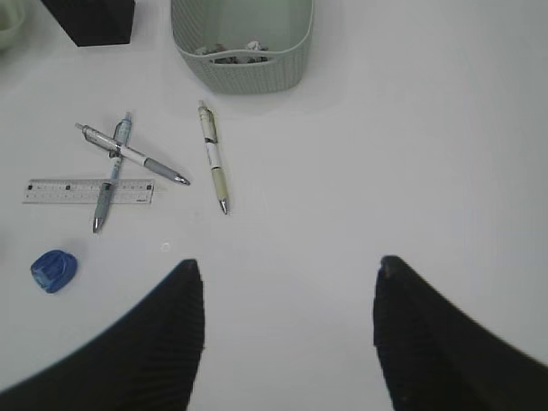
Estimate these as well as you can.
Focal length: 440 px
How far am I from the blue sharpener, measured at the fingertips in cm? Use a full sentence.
From the fingertips, the distance to the blue sharpener comes to 42.7 centimeters.

